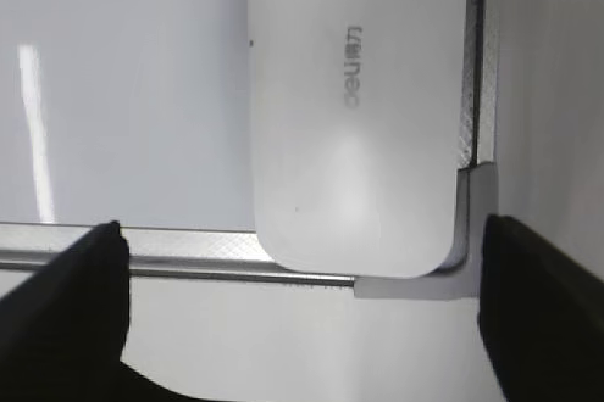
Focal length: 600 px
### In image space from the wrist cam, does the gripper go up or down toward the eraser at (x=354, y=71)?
Move the hand up.

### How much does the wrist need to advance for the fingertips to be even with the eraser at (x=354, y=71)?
Roughly 7 cm ahead of the tips.

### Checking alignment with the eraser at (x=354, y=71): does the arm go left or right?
It's right for the eraser at (x=354, y=71).

